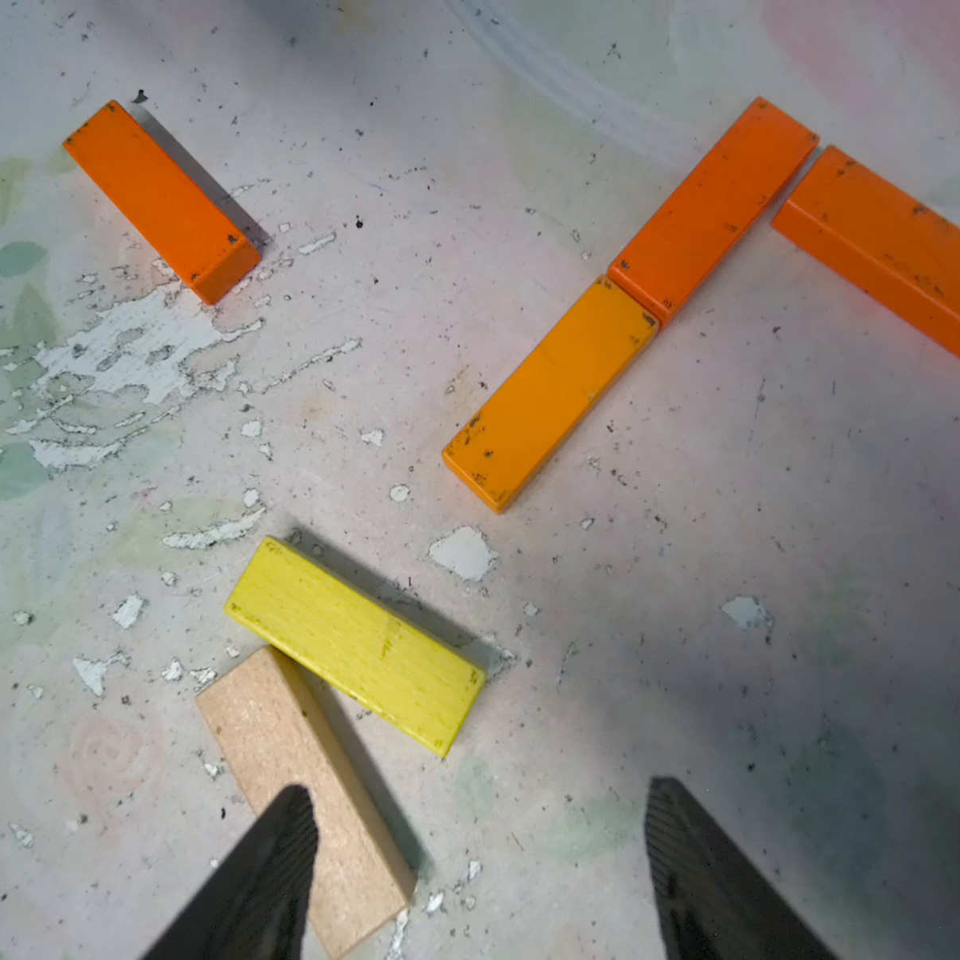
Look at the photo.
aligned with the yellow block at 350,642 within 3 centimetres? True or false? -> false
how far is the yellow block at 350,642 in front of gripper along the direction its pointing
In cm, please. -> 8.1
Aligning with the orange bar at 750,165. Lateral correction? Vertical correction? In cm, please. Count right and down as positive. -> (10.4, -10.1)
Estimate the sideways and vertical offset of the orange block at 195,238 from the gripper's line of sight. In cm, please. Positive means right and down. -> (-10.9, -7.8)
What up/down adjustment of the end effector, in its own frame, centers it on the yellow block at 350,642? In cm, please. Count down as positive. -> 3.5
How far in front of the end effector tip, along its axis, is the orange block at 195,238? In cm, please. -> 17.0
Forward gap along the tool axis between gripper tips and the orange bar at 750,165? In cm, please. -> 17.0
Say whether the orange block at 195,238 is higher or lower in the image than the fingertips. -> higher
